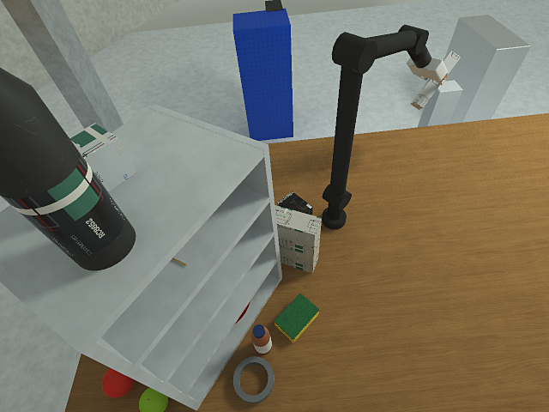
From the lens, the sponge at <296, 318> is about 0.89 meters away.
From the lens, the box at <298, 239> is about 0.88 meters away.
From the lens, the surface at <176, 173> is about 0.55 meters away.
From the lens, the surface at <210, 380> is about 0.82 meters away.
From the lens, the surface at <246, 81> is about 2.36 meters away.
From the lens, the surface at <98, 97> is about 1.88 meters away.
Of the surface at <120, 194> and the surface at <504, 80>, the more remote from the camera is the surface at <504, 80>.
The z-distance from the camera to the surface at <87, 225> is 0.38 meters.
